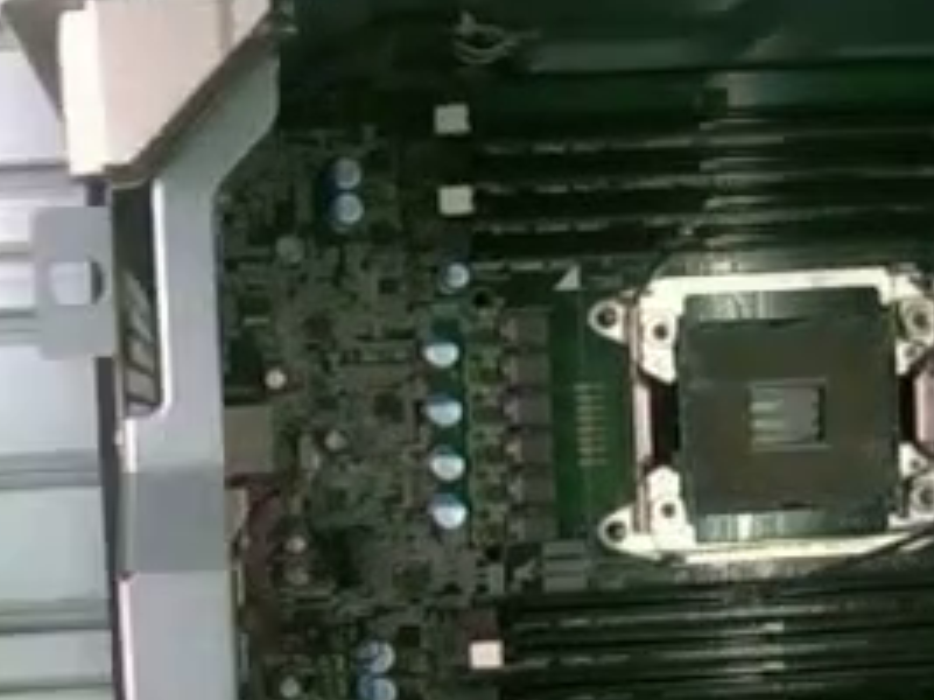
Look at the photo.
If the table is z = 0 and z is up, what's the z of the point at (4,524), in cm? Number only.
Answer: 0.0
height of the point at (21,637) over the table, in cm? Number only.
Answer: 0.0
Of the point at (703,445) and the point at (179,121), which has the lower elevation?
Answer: point at (703,445)
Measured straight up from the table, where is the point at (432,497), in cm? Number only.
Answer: 1.9
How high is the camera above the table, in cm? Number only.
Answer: 37.6
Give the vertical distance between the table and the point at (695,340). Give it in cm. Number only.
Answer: 1.6
